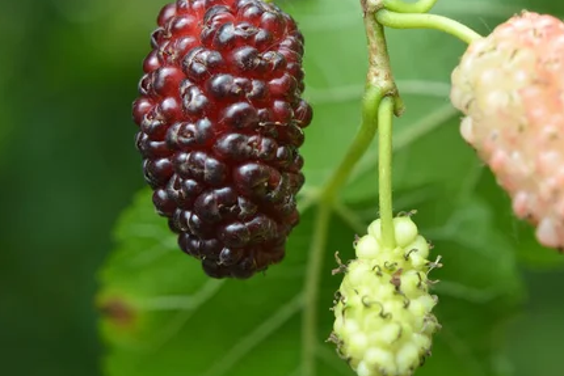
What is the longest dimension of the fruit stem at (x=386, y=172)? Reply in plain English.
Along its longest axis, the fruit stem at (x=386, y=172) measures 1.2 cm.

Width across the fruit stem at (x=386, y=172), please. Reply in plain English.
A grasp on the fruit stem at (x=386, y=172) requires a jaw opening of about 0.1 cm.

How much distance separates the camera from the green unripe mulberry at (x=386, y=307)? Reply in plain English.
The range from the camera to the green unripe mulberry at (x=386, y=307) is 12.0 cm.

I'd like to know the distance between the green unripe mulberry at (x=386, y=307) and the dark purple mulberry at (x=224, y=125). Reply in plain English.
Taking depth into account, the green unripe mulberry at (x=386, y=307) and the dark purple mulberry at (x=224, y=125) are 2.1 cm apart.

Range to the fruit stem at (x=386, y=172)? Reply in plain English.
The estimated depth of the fruit stem at (x=386, y=172) from the camera is 12.3 cm.

